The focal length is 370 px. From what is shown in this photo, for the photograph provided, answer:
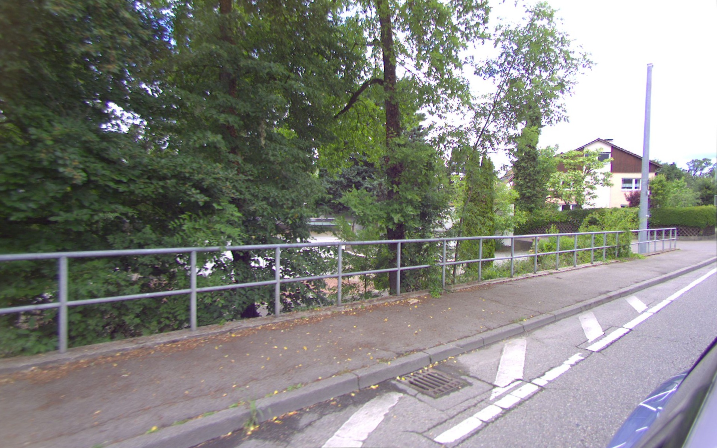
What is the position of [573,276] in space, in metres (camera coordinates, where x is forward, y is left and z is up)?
(9.23, -5.46, -1.35)

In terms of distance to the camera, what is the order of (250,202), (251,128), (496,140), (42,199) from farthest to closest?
(496,140) → (251,128) → (250,202) → (42,199)

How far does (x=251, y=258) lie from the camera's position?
233 inches

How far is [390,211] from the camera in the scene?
7.05 m

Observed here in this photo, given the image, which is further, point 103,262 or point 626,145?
point 626,145

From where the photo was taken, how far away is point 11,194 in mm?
3603

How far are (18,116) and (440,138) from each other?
20.7ft

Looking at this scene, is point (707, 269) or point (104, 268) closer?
point (104, 268)

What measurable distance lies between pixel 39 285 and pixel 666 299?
1003 cm

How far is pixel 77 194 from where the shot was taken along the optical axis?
3905 mm

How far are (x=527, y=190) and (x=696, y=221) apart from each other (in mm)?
10780

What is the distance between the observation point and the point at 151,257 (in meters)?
4.69

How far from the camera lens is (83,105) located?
4.80m

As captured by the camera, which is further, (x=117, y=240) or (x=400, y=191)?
(x=400, y=191)

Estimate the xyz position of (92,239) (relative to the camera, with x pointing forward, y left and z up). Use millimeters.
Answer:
(4415, 3107, -226)

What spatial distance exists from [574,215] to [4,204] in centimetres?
3276

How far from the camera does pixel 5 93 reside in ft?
11.2

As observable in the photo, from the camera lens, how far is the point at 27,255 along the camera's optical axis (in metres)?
3.58

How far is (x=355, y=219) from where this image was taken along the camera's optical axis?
271 inches

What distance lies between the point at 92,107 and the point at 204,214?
6.32ft

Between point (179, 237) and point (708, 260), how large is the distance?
1689 cm

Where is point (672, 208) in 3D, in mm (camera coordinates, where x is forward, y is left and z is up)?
(26163, -22502, 734)

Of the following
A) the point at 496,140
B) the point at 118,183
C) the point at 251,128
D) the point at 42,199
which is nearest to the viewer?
the point at 42,199
